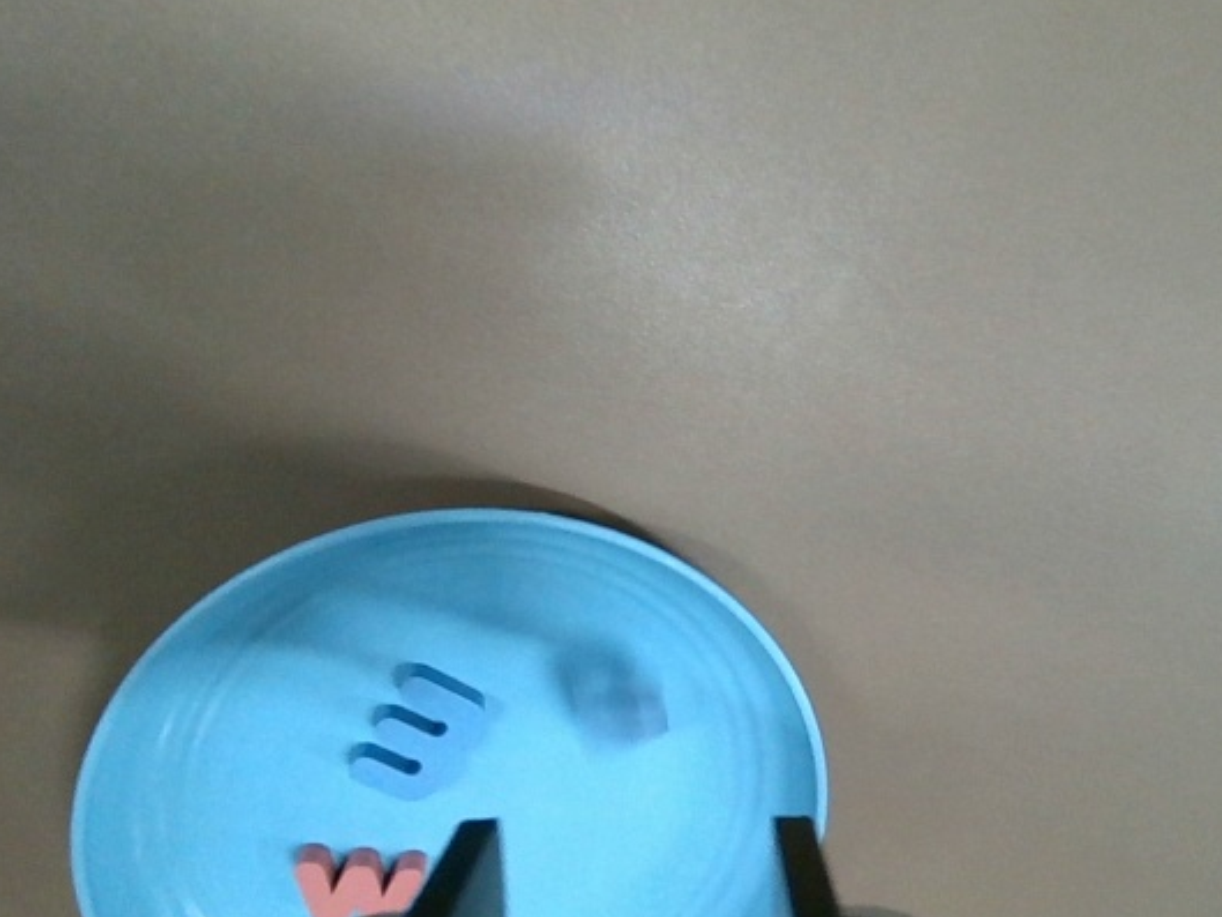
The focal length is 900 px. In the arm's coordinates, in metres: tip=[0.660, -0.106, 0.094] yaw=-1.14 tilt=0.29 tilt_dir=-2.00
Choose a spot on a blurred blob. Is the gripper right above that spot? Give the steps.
Blurred blob: pixel (615, 694)
Going straight down, the gripper lands at: (591, 646)
Offset right in the image ~ 0.007 m
Offset up in the image ~ -0.016 m
Image right, in the arm's axes = (cos(yaw), sin(yaw)) = (cos(-1.14), sin(-1.14)) = (0.418, -0.909)
Image up, in the arm's axes = (-sin(yaw), cos(yaw)) = (0.909, 0.418)
Move = offset right * image right + offset up * image up = 0.007 * (0.418, -0.909) + (-0.016) * (0.909, 0.418) = (-0.012, -0.013) m
Target = tip + move = (0.660, -0.106) + (-0.012, -0.013) = (0.648, -0.119) m
Length of the move = sqrt((-0.012)**2 + (-0.013)**2) = 0.018 m
Lined up (within 0.02 m)? 0.018 < 0.02, so yes
